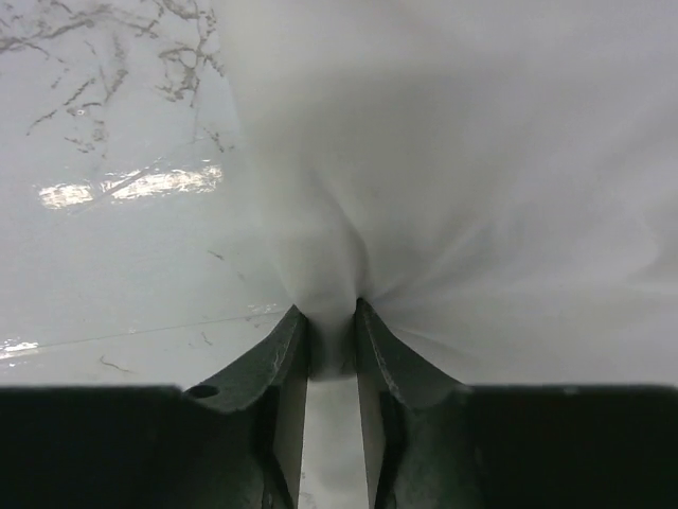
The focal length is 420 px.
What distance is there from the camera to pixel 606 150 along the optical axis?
13.7 centimetres

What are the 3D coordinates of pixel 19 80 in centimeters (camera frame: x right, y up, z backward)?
(-8.6, 4.8, -11.1)

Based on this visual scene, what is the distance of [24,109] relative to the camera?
115 mm

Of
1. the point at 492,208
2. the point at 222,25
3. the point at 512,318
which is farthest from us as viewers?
the point at 512,318

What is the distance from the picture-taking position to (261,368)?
0.290ft

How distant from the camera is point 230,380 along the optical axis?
8.1cm

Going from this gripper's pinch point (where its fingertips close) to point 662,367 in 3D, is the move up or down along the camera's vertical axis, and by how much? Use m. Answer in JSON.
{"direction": "down", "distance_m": 0.026}

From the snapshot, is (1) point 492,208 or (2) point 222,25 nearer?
(2) point 222,25

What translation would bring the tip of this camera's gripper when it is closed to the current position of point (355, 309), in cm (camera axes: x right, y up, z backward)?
(0.9, 0.1, -0.1)

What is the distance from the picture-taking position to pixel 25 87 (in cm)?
11.2

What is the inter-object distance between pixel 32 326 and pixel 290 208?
100mm

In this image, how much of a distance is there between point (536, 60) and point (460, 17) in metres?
0.028

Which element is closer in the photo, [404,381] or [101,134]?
[404,381]

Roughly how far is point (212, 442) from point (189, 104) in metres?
0.102

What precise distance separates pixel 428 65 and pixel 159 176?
87 millimetres

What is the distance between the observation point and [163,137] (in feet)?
0.402

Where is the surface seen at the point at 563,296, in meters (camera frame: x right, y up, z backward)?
(0.088, -0.016, -0.160)

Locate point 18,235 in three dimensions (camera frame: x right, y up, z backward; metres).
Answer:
(-0.101, 0.006, -0.129)

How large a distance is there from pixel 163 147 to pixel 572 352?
17.3 cm

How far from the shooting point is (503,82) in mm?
125

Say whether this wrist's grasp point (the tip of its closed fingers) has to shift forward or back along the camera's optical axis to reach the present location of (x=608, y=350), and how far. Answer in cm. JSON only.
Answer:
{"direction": "forward", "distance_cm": 2.1}

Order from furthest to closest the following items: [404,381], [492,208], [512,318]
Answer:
[512,318], [492,208], [404,381]

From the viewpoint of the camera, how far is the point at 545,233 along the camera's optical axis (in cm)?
14.8

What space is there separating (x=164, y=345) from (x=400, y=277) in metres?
0.091

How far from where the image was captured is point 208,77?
0.117 meters

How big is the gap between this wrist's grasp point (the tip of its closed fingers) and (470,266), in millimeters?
53

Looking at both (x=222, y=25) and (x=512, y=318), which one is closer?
(x=222, y=25)
